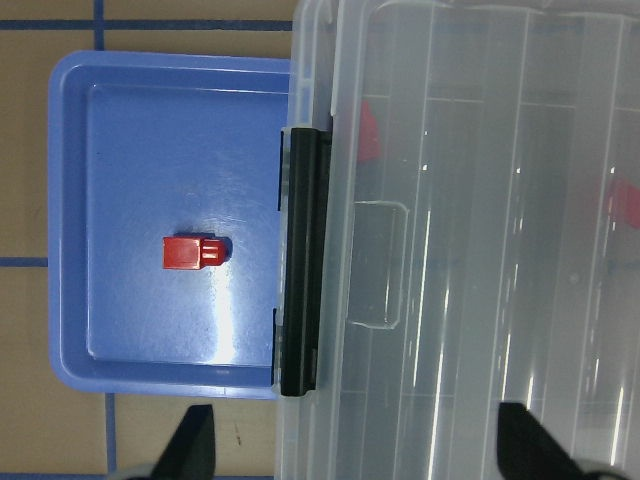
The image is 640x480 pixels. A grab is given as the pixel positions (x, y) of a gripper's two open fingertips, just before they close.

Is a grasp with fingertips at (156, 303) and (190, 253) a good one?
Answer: No

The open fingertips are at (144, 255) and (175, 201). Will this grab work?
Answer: No

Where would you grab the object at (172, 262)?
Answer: [[197, 226], [198, 276]]

